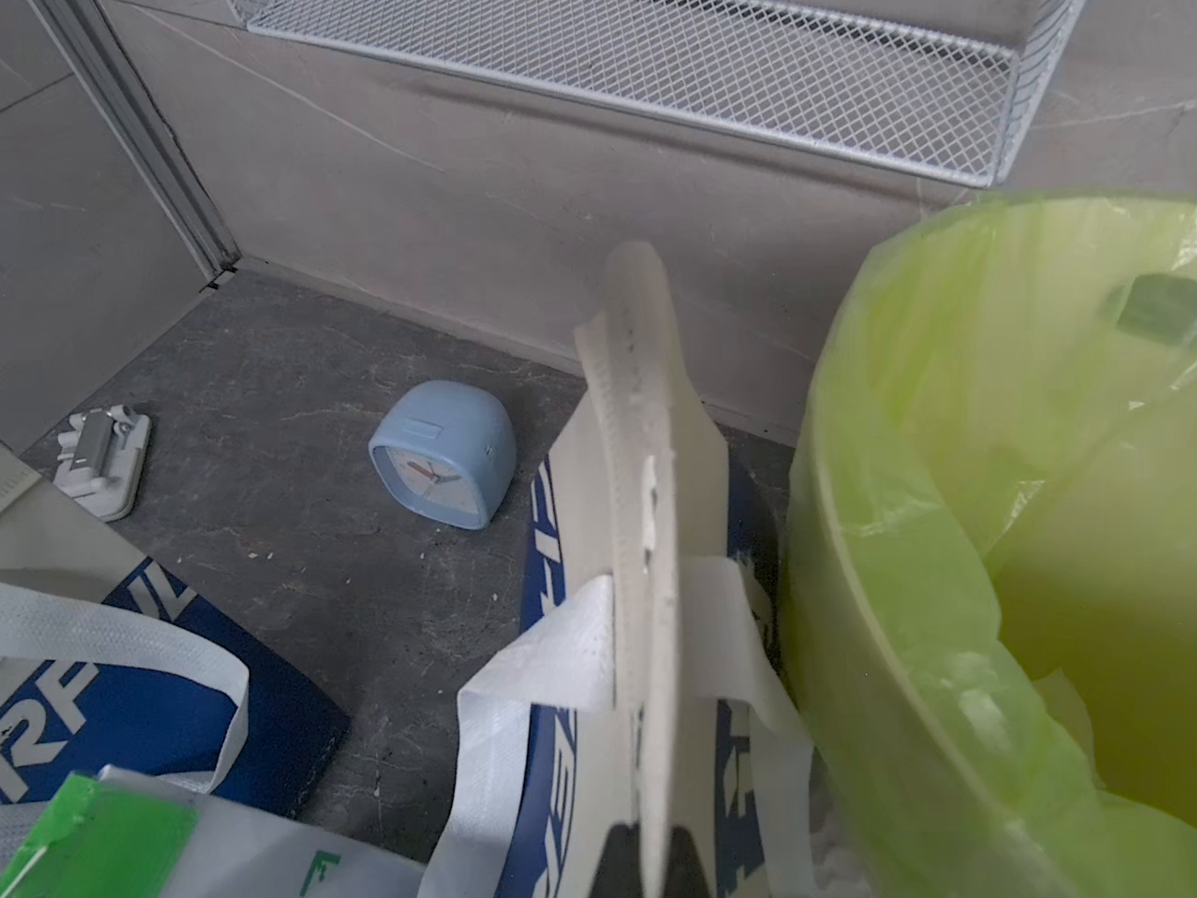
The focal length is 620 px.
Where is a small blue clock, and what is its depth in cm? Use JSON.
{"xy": [442, 465], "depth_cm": 44.2}
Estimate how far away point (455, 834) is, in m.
0.185
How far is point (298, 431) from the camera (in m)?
0.565
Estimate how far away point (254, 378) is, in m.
0.602
